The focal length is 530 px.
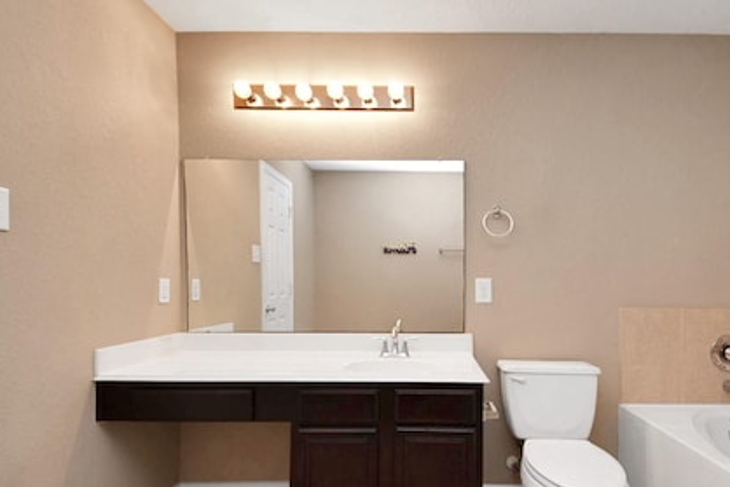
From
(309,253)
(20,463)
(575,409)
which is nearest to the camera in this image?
(20,463)

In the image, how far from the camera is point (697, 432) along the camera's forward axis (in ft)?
6.62

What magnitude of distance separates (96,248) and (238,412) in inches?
31.7

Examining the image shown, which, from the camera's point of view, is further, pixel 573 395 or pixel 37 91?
pixel 573 395

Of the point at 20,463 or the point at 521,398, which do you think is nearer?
the point at 20,463

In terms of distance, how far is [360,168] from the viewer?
2655 mm

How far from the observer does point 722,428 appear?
2.16m

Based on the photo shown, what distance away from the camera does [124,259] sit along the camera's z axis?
2.27 meters

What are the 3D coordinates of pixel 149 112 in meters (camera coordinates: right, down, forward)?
(-0.93, -0.56, 2.52)

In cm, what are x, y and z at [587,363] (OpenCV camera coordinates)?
(107, 58, 241)

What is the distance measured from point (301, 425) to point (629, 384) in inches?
62.3

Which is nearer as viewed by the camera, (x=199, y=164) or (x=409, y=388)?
(x=409, y=388)

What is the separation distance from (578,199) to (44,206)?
2.17 metres

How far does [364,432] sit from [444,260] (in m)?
0.95

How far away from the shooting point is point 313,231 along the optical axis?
2.66m

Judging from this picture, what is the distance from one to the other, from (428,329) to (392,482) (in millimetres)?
809

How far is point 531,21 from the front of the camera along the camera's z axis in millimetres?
2469

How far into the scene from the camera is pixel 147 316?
2.43m

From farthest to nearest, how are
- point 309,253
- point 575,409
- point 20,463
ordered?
point 309,253 → point 575,409 → point 20,463

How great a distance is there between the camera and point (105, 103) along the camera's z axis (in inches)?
86.7

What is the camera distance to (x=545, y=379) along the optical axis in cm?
223

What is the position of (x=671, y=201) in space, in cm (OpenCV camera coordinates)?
(149, -20, 246)

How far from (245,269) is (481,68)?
1.51m
